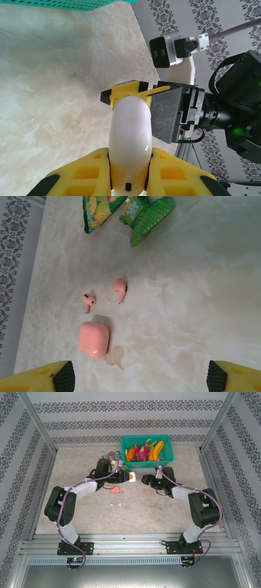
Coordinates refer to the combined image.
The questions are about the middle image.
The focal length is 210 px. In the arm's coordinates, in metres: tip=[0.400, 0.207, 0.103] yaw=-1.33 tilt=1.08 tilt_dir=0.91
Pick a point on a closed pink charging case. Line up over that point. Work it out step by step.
Closed pink charging case: pixel (94, 340)
Going straight down, the gripper lands at: (235, 366)
Offset right in the image ≈ -0.168 m
Offset up in the image ≈ 0.030 m
Image right, in the arm's axes = (cos(yaw), sin(yaw)) = (cos(-1.33), sin(-1.33)) = (0.238, -0.971)
Image up, in the arm's axes = (-sin(yaw), cos(yaw)) = (0.971, 0.238)
Move = offset right × image right + offset up × image up = -0.168 × (0.238, -0.971) + 0.030 × (0.971, 0.238) = (-0.011, 0.170) m
Goal = tip + move = (0.400, 0.207) + (-0.011, 0.170) = (0.389, 0.377) m
Distance to move = √((-0.011)² + 0.170²) = 0.170 m
Already lined up (within 0.02 m)? 0.170 ≥ 0.02, so no
